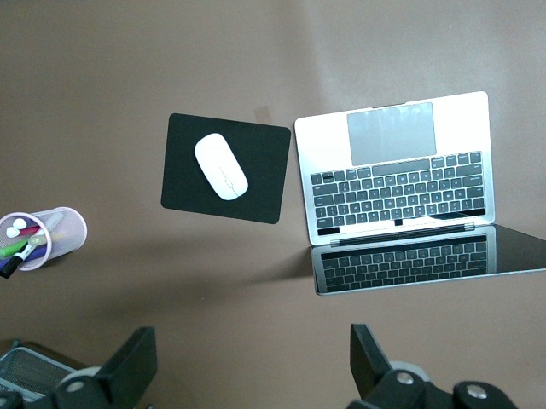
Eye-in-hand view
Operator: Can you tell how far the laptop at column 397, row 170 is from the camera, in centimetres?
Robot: About 53.1 cm.
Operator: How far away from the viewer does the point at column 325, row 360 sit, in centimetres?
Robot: Its depth is about 58.3 cm.
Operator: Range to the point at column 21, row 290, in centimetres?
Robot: It's 60.6 cm away.
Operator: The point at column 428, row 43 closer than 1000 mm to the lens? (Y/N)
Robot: Y.
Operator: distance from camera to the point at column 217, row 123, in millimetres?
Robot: Somewhere near 547 mm.
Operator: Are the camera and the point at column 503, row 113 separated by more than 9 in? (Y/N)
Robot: Y.
